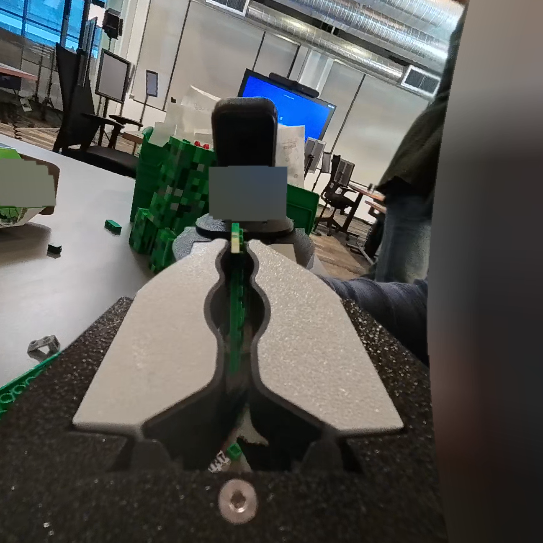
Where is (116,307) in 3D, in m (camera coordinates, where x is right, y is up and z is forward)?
(-0.043, -0.010, 0.089)

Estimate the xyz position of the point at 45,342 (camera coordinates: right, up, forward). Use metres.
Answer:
(-0.152, -0.048, 0.210)

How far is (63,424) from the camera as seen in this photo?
0.060 metres

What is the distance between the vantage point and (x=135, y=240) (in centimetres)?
40.4

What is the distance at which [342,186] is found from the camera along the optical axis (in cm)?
482.7

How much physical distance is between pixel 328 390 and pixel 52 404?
5.6 cm

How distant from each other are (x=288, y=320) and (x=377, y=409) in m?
0.029

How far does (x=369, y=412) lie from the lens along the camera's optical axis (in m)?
0.069

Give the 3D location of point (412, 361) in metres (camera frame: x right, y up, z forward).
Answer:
(0.031, -0.021, 0.081)

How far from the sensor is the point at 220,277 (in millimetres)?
102

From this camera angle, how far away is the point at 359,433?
0.065 meters

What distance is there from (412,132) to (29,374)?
1.335m

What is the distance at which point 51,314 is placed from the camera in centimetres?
24.4

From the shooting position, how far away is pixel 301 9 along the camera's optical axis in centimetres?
462.2

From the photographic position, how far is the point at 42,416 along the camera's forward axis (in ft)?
0.198
